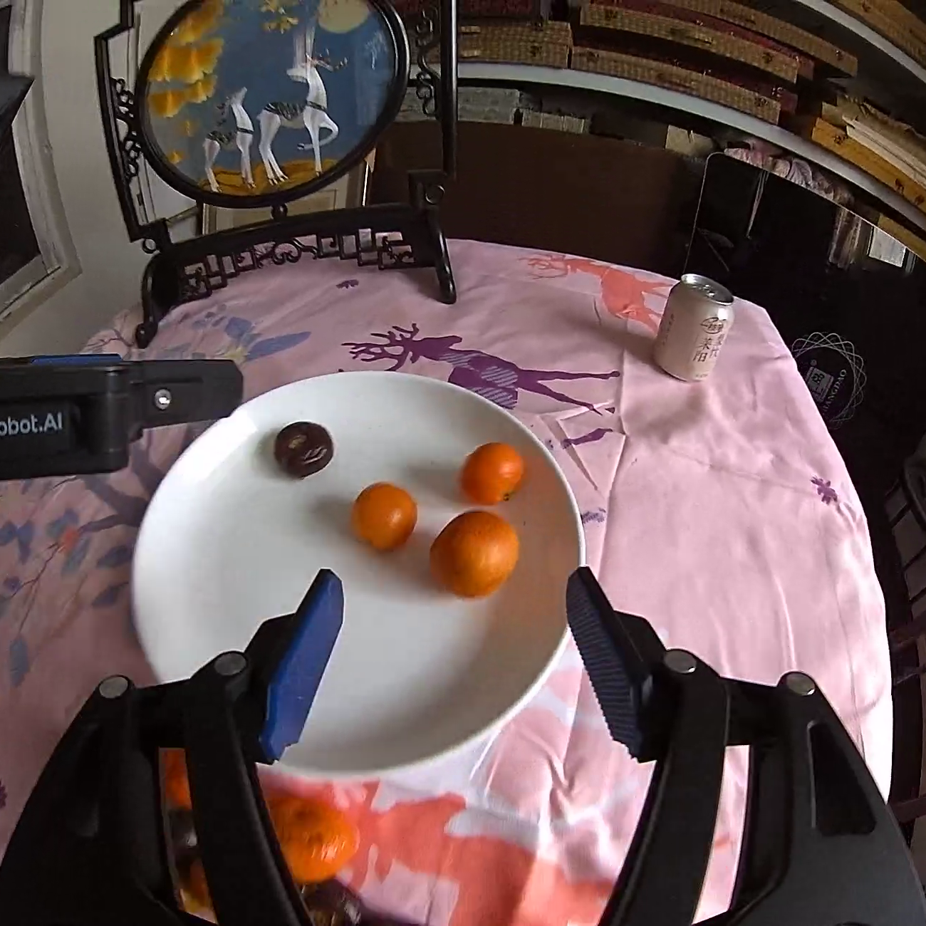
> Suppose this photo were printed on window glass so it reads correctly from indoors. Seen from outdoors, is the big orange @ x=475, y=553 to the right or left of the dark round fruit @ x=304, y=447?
Left.
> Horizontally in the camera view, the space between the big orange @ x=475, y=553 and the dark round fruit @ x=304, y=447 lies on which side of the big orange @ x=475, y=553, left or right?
Left.
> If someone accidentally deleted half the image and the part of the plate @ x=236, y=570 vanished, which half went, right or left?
Left.
